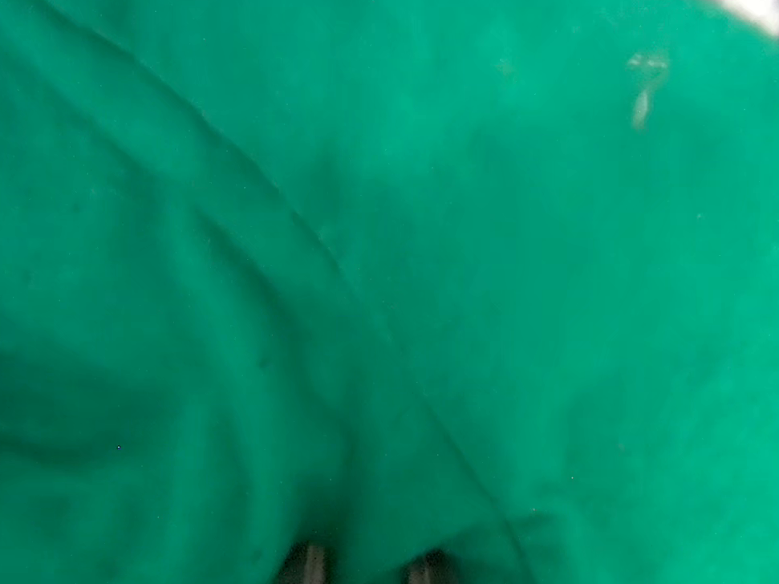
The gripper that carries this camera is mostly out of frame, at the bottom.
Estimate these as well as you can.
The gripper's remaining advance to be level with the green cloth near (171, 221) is 0.9 inches.
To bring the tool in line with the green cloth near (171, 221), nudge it left.
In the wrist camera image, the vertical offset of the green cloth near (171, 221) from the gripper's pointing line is 2.1 inches up.
